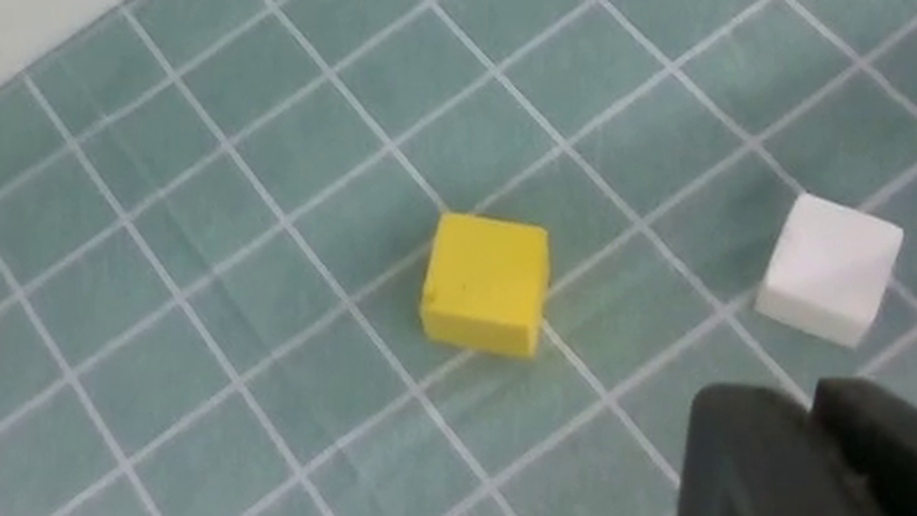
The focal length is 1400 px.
### Would a 15 millimeters slot accommodate the yellow cube at (x=487, y=284) widthwise? (Y/N)
N

### How far into the scene is the white cube at (x=835, y=254), counting from the camera? (in mm)
~439 millimeters

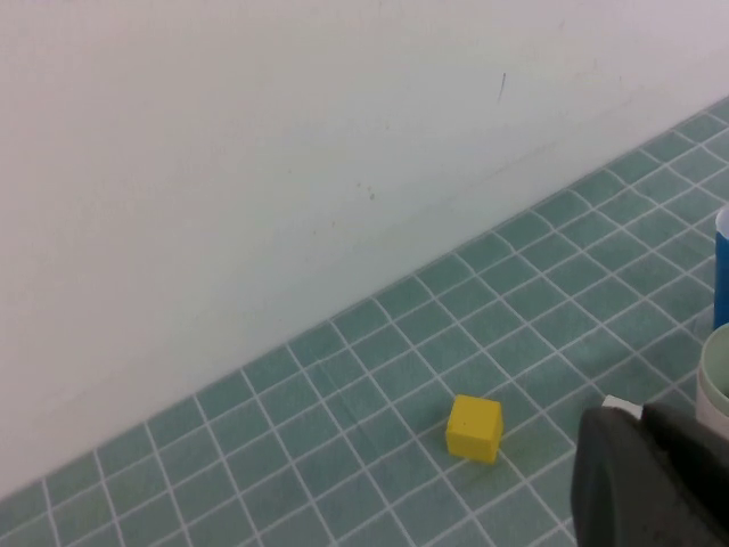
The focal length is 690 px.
### How far into the scene is the yellow cube, counting from the camera? (in mm)
~524 millimeters

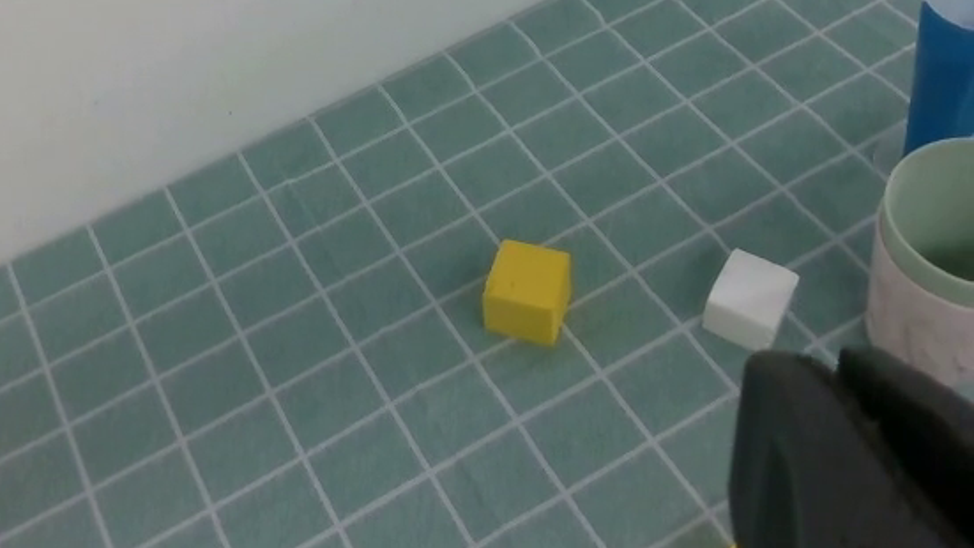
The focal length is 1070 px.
### How far into the scene is the yellow cube at (x=527, y=281), counting from the camera? (in mm)
~526 millimeters

